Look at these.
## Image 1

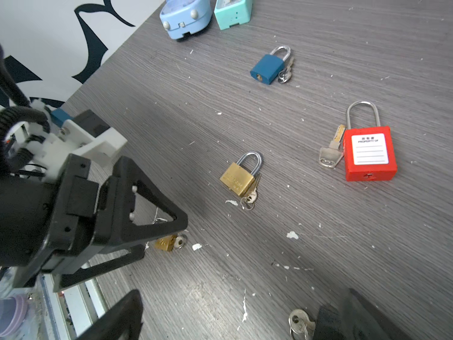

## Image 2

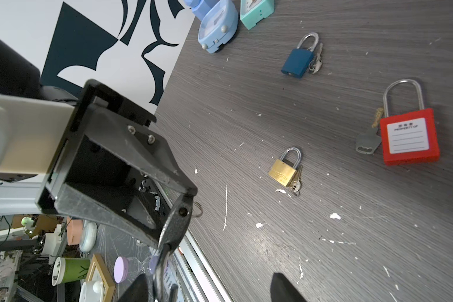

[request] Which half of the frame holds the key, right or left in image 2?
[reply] Right
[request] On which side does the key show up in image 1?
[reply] Right
